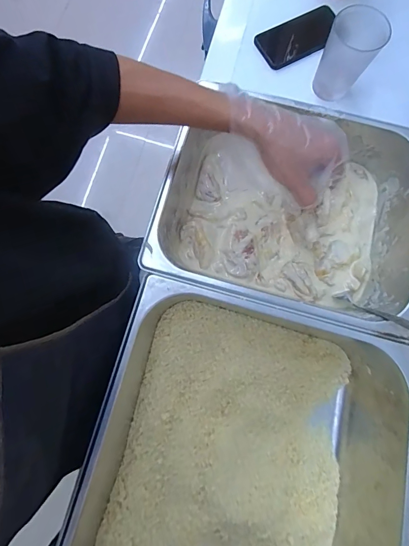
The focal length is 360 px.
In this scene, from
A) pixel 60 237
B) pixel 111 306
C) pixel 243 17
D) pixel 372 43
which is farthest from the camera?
pixel 243 17

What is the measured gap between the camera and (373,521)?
0.446 m

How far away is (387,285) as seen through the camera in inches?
18.11

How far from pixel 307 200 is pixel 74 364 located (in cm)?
28.2

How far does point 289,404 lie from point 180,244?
258 millimetres

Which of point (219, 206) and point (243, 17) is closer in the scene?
point (219, 206)

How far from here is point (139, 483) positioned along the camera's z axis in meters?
0.520

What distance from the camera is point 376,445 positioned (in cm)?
45.8

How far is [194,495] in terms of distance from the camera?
0.516 m

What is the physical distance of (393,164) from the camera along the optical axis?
466mm

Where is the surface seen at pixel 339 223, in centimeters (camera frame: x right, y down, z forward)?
(20.0, -8.0, 51.9)

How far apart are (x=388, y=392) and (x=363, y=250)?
0.602ft

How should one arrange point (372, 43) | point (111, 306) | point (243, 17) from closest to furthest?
point (111, 306) < point (372, 43) < point (243, 17)

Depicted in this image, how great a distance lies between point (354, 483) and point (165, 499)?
233 mm

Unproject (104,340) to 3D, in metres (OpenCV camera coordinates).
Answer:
(-0.102, 0.060, 0.394)

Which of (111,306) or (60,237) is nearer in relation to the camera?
(60,237)

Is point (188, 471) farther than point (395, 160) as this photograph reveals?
Yes

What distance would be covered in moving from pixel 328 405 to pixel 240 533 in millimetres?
178

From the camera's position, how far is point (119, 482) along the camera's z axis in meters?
0.514

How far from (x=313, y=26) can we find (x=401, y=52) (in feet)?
0.539

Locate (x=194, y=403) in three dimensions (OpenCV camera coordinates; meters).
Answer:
(-0.012, 0.154, 0.511)

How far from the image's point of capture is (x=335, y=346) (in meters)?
0.528

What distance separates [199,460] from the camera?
1.679 feet
